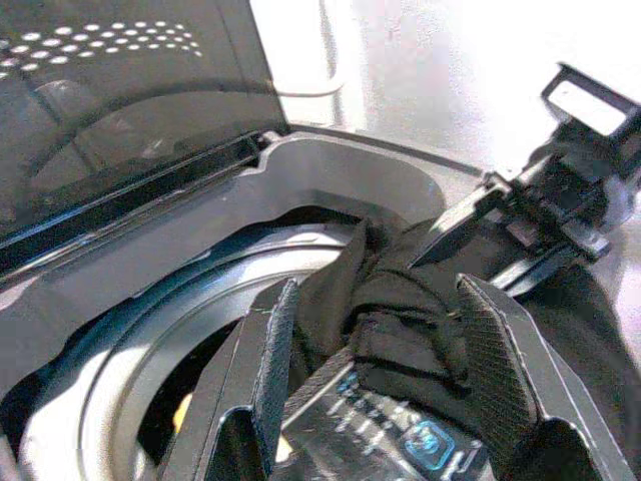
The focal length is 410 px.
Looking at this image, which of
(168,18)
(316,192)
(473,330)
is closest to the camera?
(473,330)

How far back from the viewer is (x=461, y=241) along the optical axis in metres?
0.26

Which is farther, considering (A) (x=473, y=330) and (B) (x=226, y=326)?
(B) (x=226, y=326)

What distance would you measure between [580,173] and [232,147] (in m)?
0.37

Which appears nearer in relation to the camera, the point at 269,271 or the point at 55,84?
the point at 55,84

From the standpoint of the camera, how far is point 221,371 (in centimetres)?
7.5

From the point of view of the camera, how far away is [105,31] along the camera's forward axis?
0.38 meters

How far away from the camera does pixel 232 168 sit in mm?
483

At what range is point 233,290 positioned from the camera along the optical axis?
54.7cm

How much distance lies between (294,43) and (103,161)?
1.468 feet

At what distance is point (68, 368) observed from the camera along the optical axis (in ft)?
1.35

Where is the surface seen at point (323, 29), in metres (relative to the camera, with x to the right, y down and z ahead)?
(0.001, -0.391, 0.759)

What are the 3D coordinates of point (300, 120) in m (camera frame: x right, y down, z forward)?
(-0.028, -0.157, 0.543)

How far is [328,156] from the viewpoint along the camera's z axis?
48.9 centimetres

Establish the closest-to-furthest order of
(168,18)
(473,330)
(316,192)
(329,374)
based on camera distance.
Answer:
(473,330) → (329,374) → (168,18) → (316,192)

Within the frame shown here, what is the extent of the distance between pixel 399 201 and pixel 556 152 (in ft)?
0.74

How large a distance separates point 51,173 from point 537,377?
43.0 centimetres

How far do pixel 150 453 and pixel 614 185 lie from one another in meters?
0.52

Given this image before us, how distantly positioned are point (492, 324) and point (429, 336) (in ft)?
0.49

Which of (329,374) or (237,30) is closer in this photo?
(329,374)

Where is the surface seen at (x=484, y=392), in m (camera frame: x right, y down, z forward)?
(0.035, 0.034, 0.088)

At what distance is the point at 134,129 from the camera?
1.384 ft

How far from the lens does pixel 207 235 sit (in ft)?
1.54
